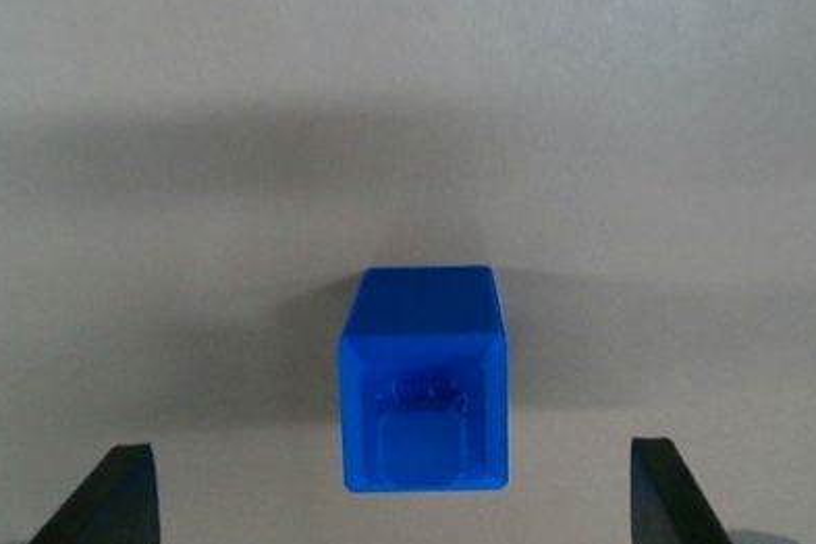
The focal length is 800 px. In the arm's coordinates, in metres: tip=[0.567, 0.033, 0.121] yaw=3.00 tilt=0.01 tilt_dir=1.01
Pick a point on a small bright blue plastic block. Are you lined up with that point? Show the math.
Small bright blue plastic block: pixel (426, 337)
Going straight down, the gripper lands at: (419, 314)
Offset right in the image ≈ 0.002 m
Offset up in the image ≈ -0.003 m
Image right, in the arm's axes = (cos(yaw), sin(yaw)) = (cos(3.00), sin(3.00)) = (-0.990, 0.141)
Image up, in the arm's axes = (-sin(yaw), cos(yaw)) = (-0.141, -0.990)
Move = offset right × image right + offset up × image up = 0.002 × (-0.990, 0.141) + (-0.003) × (-0.141, -0.990) = (-0.002, 0.003) m
New position = tip + move = (0.567, 0.033) + (-0.002, 0.003) = (0.565, 0.036) m
Length of the move = √((-0.002)² + 0.003²) = 0.004 m
Lined up (within 0.02 m)? 0.004 < 0.02, so yes
